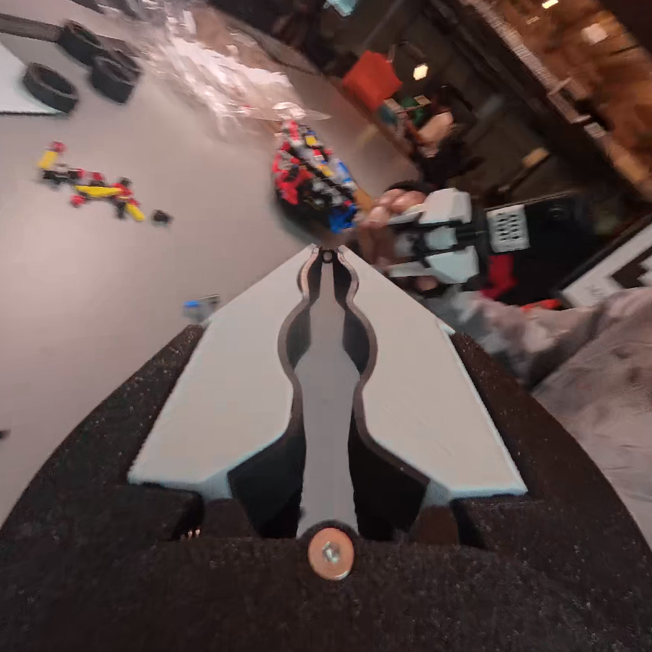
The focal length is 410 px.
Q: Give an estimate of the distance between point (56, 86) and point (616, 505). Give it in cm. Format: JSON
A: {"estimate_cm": 45.5}
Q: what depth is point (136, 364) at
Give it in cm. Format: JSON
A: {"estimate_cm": 23.9}
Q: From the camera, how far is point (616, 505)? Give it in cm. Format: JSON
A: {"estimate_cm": 6.3}
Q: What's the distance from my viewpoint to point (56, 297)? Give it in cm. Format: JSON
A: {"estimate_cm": 23.0}
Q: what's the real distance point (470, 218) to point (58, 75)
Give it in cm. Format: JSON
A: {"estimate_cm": 37.1}
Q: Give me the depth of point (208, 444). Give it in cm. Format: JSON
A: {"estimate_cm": 7.2}
